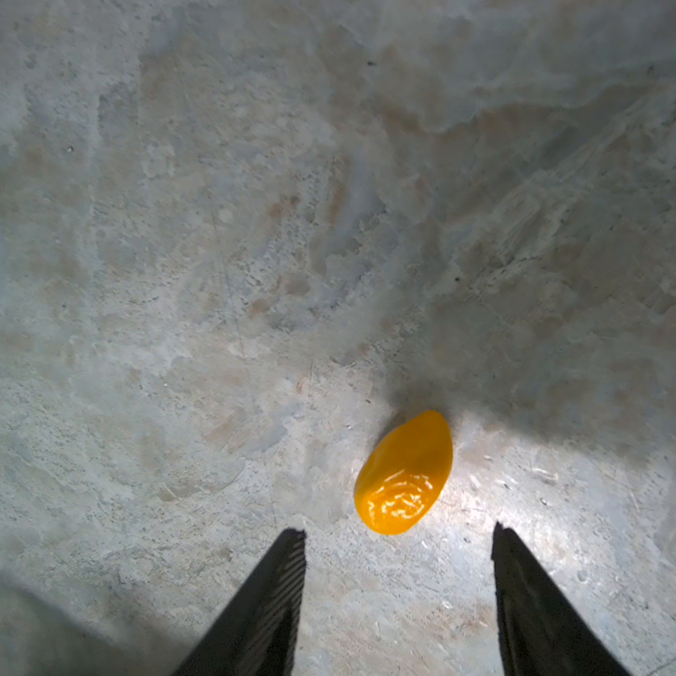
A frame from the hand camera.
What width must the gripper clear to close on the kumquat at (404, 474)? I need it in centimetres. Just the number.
2.3

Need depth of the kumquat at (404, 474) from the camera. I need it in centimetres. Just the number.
11.2

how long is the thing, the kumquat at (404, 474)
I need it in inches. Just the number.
1.5

